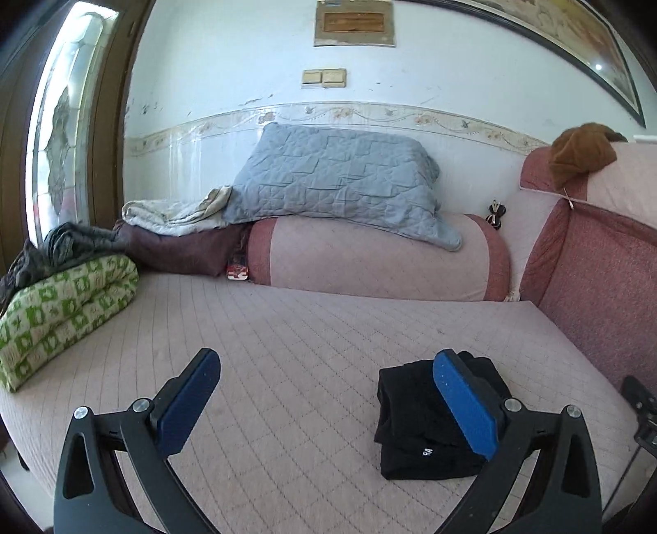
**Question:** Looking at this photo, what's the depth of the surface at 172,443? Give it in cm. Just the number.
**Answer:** 5.7

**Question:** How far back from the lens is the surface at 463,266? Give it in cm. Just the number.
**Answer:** 62.4

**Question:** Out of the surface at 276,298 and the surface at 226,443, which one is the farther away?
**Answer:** surface at 276,298

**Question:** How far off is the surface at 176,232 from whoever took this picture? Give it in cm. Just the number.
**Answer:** 62.5

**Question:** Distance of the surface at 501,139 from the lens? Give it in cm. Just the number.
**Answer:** 70.6

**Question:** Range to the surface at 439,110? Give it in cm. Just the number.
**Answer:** 72.3

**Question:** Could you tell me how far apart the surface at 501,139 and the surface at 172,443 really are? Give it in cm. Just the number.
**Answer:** 114.5

